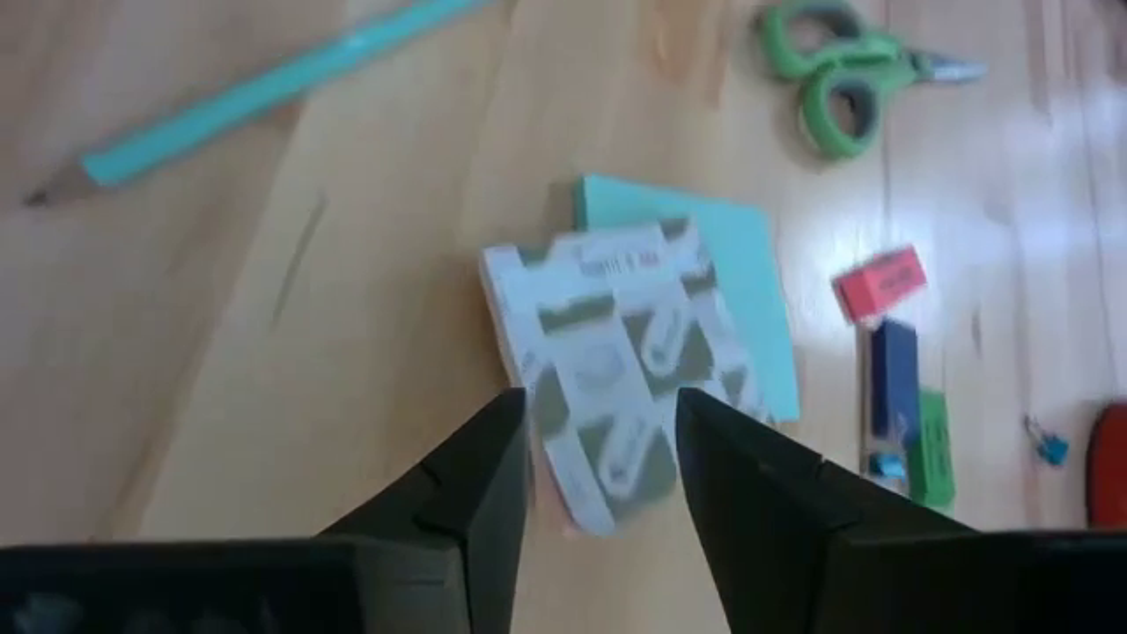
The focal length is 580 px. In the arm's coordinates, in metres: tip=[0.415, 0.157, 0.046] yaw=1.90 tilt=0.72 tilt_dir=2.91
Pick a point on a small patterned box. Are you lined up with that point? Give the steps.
Small patterned box: at (613, 360)
Going straight down, the gripper lands at: (538, 419)
Gap right in the image ≈ 0.023 m
Gap up in the image ≈ 0.017 m
Image right, in the arm's axes = (cos(yaw), sin(yaw)) = (cos(1.90), sin(1.90)) = (-0.323, 0.946)
Image up, in the arm's axes = (-sin(yaw), cos(yaw)) = (-0.946, -0.323)
Move = gap right · image right + gap up · image up = 0.023 · (-0.323, 0.946) + 0.017 · (-0.946, -0.323) = (-0.024, 0.016) m
New position = tip + move = (0.415, 0.157) + (-0.024, 0.016) = (0.391, 0.173) m
Length of the move = √((-0.024)² + 0.016²) = 0.029 m
Lined up (within 0.02 m)? 0.029 ≥ 0.02, so no
